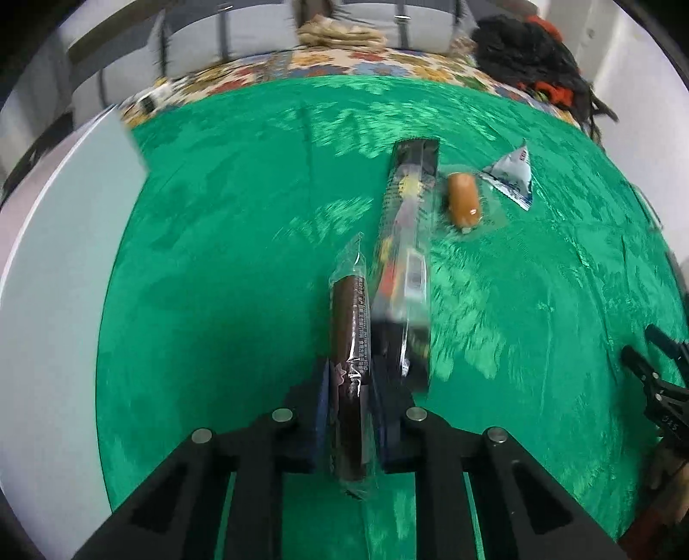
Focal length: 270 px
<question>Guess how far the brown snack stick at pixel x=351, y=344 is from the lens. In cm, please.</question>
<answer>11.9 cm.</answer>
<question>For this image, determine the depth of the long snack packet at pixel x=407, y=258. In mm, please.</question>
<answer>Approximately 152 mm.</answer>
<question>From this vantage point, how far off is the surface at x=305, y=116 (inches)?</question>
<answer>Maybe 9.9 in.</answer>
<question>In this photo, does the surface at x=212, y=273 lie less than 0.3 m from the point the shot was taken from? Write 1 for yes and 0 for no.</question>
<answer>1</answer>
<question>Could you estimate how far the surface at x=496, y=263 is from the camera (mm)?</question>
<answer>It's 172 mm away.</answer>
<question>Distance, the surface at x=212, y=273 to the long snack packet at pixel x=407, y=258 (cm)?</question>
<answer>roughly 12.6 cm</answer>
